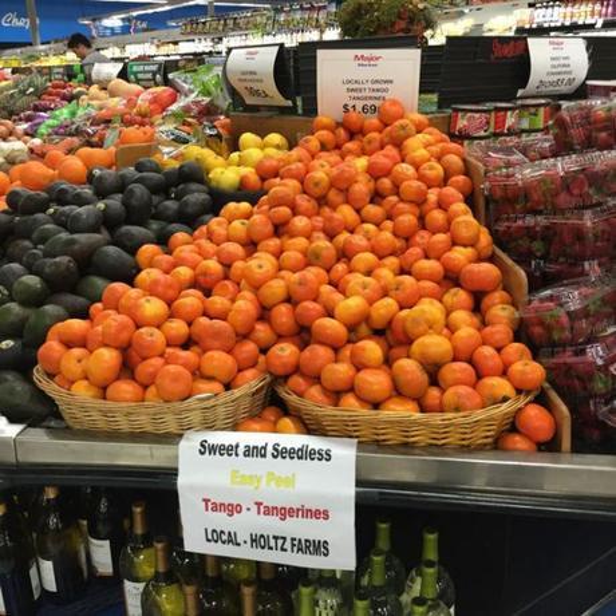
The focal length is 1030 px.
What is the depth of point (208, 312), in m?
1.85
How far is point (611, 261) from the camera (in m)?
1.89
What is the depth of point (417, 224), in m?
1.98
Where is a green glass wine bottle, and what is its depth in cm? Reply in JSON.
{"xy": [442, 573], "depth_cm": 188.3}
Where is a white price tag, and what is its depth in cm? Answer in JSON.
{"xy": [269, 497], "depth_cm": 164.4}
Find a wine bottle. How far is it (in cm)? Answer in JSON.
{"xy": [59, 551], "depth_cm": 202.3}
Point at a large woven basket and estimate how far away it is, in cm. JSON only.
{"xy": [406, 422], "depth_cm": 165.1}
